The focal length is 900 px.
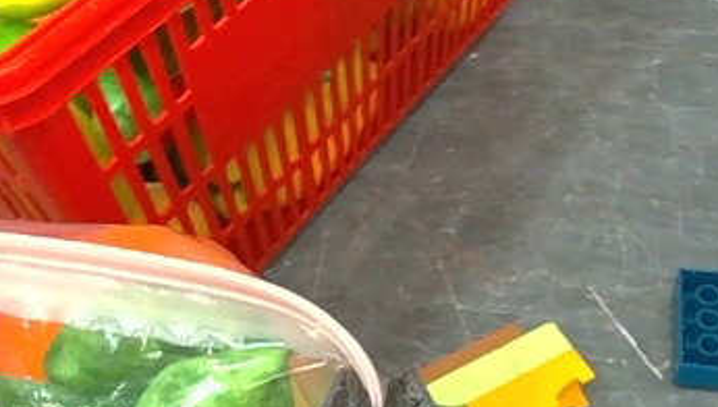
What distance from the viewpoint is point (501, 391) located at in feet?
1.420

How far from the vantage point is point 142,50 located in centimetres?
35.8

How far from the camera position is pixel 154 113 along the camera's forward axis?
0.391m

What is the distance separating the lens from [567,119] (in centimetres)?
60.0

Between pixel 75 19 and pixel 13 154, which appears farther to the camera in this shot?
pixel 13 154

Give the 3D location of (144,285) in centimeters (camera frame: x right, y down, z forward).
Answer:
(-4.0, 1.6, 16.8)

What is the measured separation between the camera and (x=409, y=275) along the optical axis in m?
0.526

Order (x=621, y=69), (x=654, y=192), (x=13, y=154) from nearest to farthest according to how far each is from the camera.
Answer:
(x=13, y=154)
(x=654, y=192)
(x=621, y=69)

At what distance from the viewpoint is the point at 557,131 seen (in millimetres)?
595

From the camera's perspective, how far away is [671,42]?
0.644 m

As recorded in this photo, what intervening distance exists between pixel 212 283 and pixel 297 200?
0.365 metres

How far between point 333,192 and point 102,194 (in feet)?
0.677

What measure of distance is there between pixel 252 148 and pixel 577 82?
268 mm

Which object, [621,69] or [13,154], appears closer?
[13,154]

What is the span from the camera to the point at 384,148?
0.599 m

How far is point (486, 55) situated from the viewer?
0.654 metres

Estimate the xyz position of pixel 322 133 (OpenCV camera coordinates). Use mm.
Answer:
(-20, -38, 514)

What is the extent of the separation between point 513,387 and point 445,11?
0.259 metres

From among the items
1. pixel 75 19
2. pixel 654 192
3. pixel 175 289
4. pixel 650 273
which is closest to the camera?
pixel 175 289

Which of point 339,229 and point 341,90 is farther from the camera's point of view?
point 339,229

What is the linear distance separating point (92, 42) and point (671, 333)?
0.333 meters

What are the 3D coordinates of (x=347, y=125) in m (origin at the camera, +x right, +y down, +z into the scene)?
(-0.006, -0.045, 0.542)

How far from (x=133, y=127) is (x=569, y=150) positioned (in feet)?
1.003
